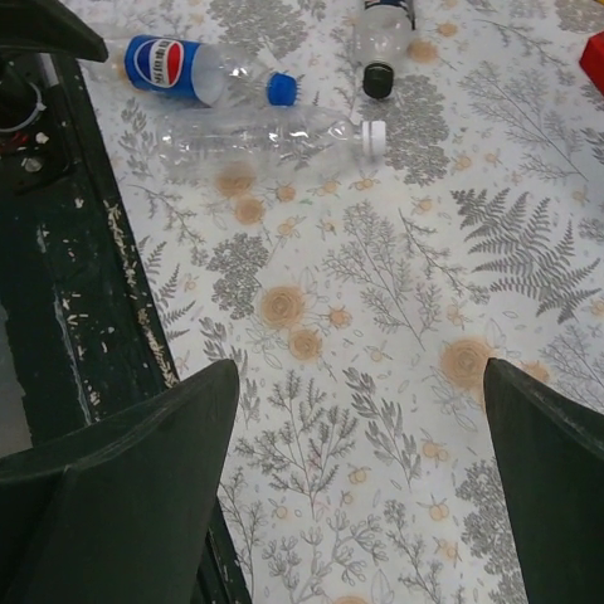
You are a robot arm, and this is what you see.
**In a horizontally flipped copy of this photo, which side of the blue cap @ column 282, row 88 would the white cap @ column 374, row 131 be on: left or right?
A) left
B) right**
A

**If a text caption were centered exactly between the white cap @ column 374, row 131 and the blue cap @ column 282, row 88, on which side of the caption would the blue cap @ column 282, row 88 be: left or right?
A) right
B) left**
B

**If your eyes travel down the frame, which of the white cap @ column 374, row 131 or the bottle @ column 385, row 24 is the final one they meet?
A) the bottle
B) the white cap**
B

